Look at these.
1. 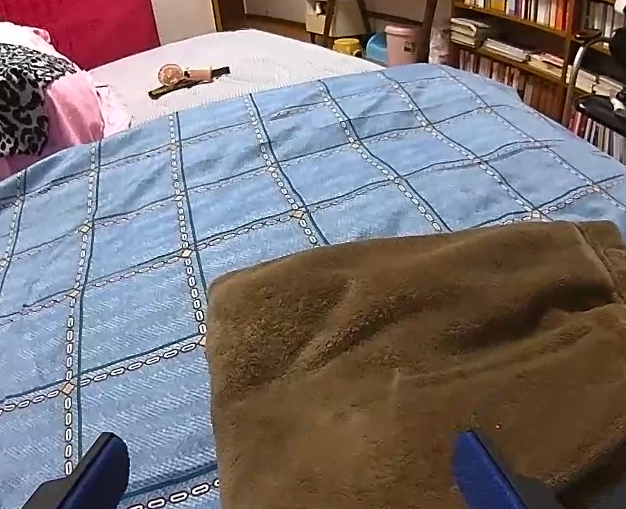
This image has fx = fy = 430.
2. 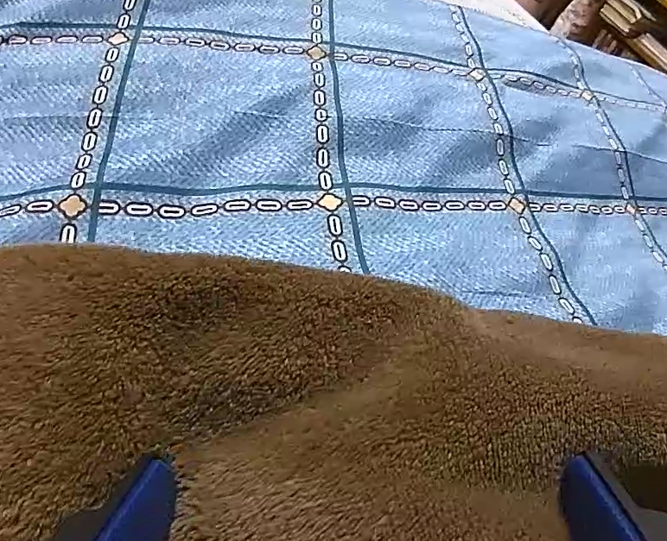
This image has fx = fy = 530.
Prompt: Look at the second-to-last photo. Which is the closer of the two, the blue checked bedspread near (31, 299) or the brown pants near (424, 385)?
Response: brown pants

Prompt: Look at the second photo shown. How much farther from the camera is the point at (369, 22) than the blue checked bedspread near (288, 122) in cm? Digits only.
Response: 7.4

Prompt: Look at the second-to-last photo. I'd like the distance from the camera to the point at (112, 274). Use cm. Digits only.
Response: 43.8

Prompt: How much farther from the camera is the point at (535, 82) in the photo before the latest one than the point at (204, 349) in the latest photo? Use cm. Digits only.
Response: 186.9

